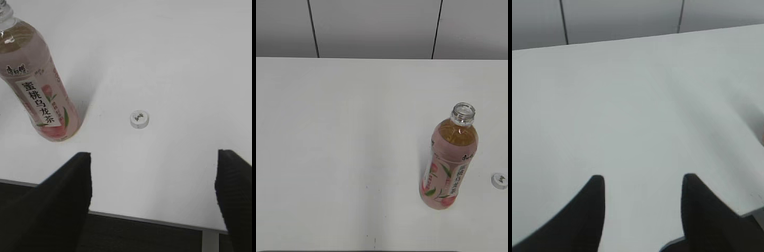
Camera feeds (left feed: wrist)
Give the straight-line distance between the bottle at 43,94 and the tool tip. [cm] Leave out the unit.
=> 23.7
